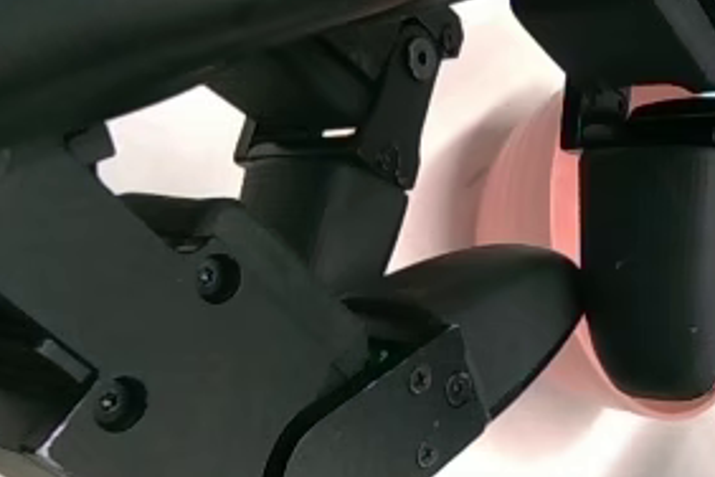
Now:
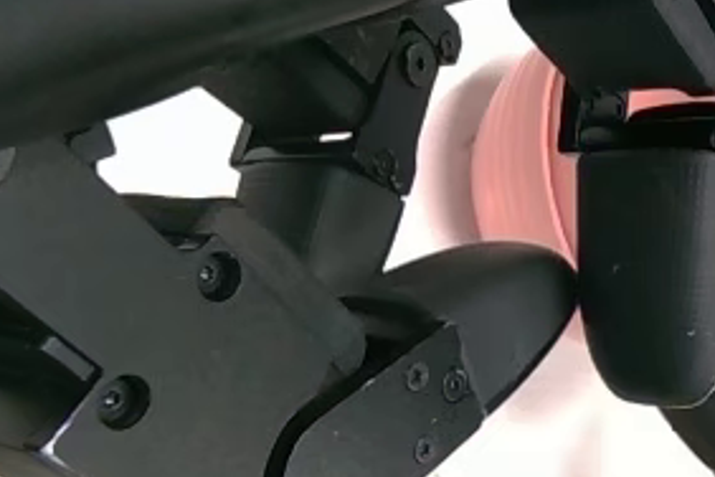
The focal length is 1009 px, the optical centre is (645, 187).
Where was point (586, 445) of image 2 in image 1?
out of view
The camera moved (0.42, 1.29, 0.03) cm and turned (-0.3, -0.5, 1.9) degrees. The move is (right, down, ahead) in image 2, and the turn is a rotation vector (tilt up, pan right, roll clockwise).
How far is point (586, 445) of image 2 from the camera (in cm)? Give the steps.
In image 1: out of view, so can't triangulate
Depth ≈ 35.7 cm
